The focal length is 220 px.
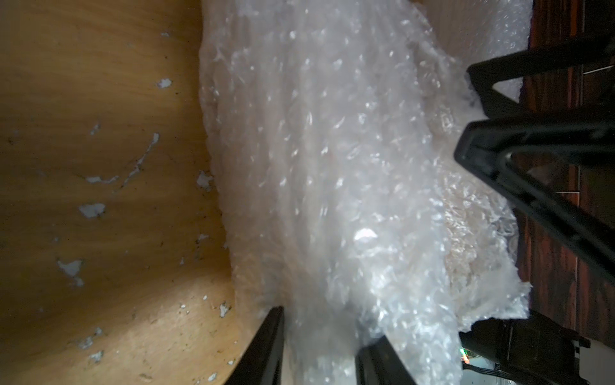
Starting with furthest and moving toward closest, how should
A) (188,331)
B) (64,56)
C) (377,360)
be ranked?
(188,331) → (64,56) → (377,360)

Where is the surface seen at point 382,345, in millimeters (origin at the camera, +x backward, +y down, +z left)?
(-70, 46, -23)

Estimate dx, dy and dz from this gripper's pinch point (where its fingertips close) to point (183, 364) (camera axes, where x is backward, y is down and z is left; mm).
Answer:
(-31, 44, 75)

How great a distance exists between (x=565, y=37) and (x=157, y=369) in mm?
806

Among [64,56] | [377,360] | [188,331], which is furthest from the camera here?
[188,331]

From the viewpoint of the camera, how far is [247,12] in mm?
72

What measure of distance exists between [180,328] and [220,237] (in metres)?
0.05

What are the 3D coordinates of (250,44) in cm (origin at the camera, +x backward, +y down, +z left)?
(-7.3, -4.7, 2.1)

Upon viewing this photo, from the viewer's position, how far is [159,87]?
0.385 feet

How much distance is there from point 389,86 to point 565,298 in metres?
0.74

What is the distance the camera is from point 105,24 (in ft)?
0.34

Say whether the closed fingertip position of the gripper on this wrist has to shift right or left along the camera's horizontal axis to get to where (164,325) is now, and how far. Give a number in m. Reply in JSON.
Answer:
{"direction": "left", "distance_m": 0.082}

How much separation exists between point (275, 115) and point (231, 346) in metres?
0.15

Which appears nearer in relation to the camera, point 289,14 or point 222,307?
point 289,14

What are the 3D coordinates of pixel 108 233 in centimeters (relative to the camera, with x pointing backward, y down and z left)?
(-10.5, 1.9, 10.0)

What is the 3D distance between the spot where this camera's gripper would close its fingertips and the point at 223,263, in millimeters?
73

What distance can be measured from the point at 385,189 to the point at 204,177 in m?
0.11

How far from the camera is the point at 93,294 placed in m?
0.10

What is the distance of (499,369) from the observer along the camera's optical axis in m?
0.32

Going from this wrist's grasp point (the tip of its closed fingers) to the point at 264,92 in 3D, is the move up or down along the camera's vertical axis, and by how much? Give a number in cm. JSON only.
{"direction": "up", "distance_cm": 8.2}

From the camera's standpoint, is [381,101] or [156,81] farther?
[156,81]

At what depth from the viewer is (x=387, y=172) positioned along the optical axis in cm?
7.6

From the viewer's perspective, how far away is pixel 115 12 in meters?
0.11

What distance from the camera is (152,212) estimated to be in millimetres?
116

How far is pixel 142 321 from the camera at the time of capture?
11.4cm

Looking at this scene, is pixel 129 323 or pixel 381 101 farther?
pixel 129 323

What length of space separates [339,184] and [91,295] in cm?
12.7
